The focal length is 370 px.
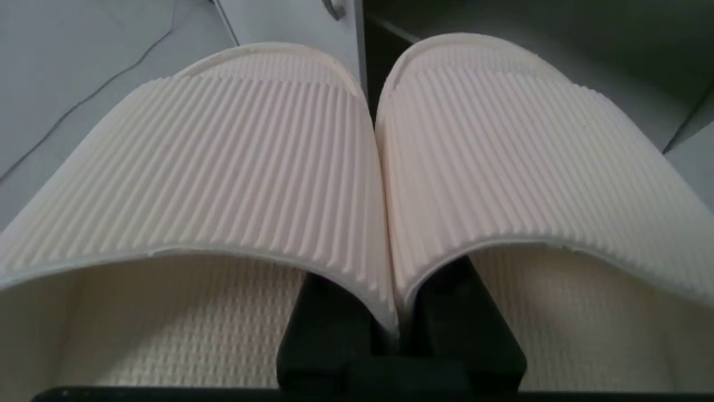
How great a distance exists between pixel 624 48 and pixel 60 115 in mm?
1583

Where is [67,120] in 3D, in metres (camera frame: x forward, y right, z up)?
(1.258, -0.991, 0.274)

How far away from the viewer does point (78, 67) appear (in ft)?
4.366

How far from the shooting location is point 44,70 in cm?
134.4

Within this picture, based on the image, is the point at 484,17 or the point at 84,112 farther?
the point at 84,112

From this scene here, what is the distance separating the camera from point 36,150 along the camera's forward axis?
123.5 cm

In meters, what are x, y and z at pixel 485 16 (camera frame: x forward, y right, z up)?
(0.423, 0.152, 0.213)

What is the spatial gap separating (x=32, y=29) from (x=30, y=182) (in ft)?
2.211

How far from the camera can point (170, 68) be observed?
127.4cm

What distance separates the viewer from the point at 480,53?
14.9 cm

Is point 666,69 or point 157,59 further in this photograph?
point 157,59

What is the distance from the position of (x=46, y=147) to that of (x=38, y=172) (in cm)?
9.0

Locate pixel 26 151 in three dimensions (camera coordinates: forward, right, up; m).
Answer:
(1.238, -1.113, 0.164)

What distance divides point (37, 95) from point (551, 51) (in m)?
1.645

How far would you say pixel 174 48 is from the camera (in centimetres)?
130.0

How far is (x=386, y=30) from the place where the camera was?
435 mm

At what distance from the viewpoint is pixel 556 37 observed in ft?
1.333

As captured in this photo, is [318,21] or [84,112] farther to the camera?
[84,112]

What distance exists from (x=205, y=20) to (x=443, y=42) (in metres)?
1.426

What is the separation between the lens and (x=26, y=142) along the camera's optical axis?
125.0cm

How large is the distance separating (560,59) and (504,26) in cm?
7.2
